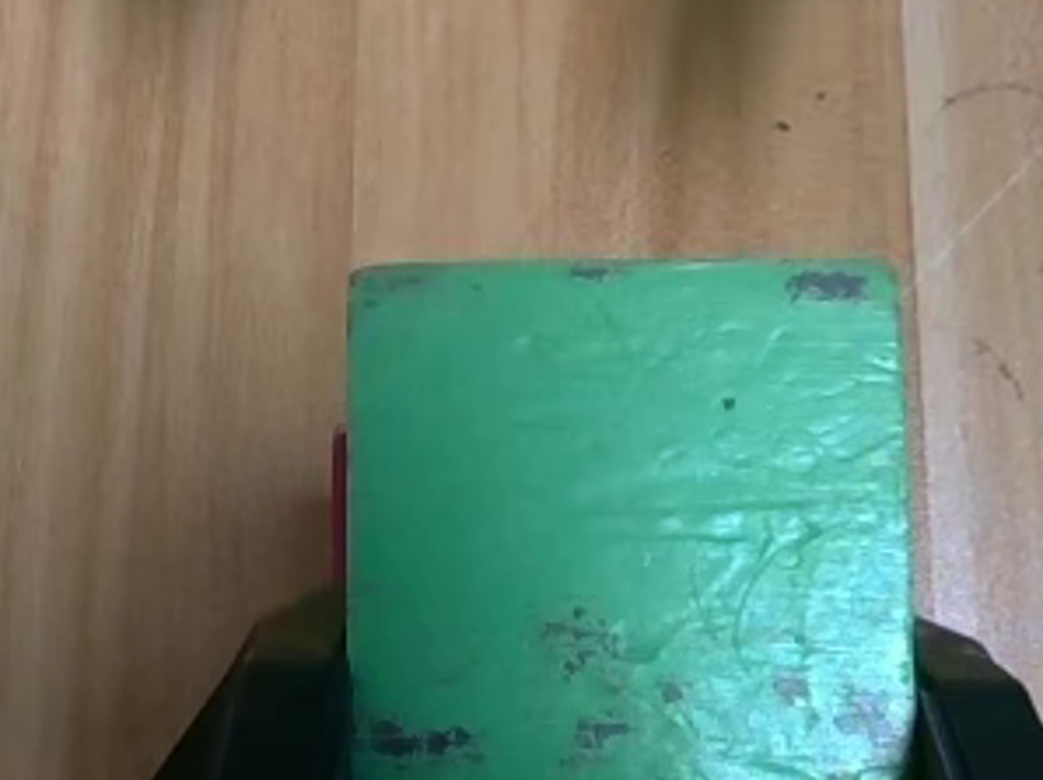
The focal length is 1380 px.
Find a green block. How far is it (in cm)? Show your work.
Pixel: (635, 487)
Opposite edges: (350, 542), (906, 536)
Size in the image = sqrt((906 - 350)^2 + (542 - 536)^2) = 556 px
Actual size ≈ 3.7 cm
Depth = focal length * actual size / size in the image = 1380 * 3.7 / 556 = 9.2 cm
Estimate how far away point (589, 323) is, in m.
0.093
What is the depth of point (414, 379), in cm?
9.3
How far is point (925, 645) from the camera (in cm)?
10.1
